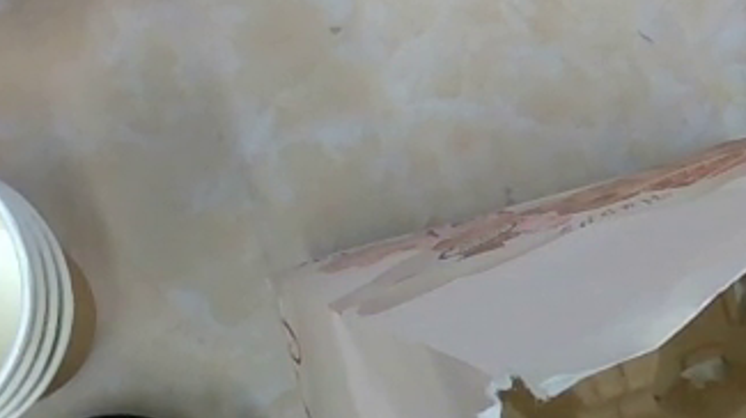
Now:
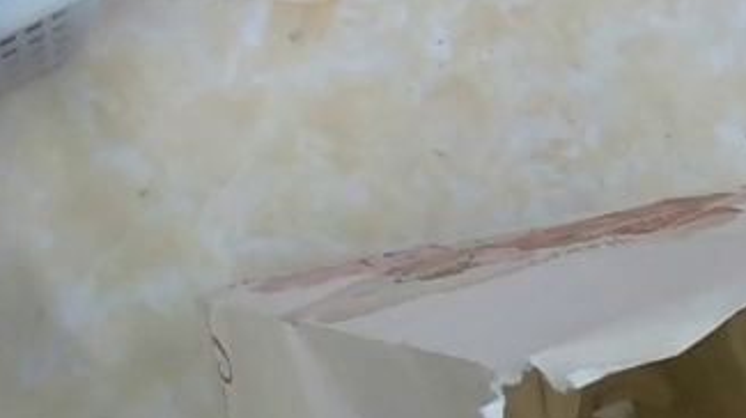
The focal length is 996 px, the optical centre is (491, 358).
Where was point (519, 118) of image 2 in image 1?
[738, 11]
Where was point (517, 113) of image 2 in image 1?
[737, 6]
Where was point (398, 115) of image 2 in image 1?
out of view
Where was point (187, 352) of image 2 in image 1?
[354, 205]
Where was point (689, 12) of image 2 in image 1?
out of view
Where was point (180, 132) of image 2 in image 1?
out of view
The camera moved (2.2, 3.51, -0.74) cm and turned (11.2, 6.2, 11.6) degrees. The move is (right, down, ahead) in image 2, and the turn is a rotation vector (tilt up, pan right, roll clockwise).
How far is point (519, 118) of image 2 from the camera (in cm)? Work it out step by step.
Same point in image 1: (738, 11)
Lens distortion: small
Corrected for the turn = (738, 11) rotated by (-11.2, -6.2, -11.6) degrees = (567, 192)
Parallax in y = 192 - 118 = 74 px
Pixels from centre = 192 - 358 = -166 px
Depth = (focal length * move down - pixels from centre * move ahead) / parallax = (996 * 3.51 - (-166) * (-0.74)) / 74 = (3495.96 - 122.84) / 74 = 3373.12 / 74 = 45.6 cm
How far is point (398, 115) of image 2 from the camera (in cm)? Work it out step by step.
Same point in image 1: out of view, so can't triangulate
Estimated depth ~ 44.9 cm
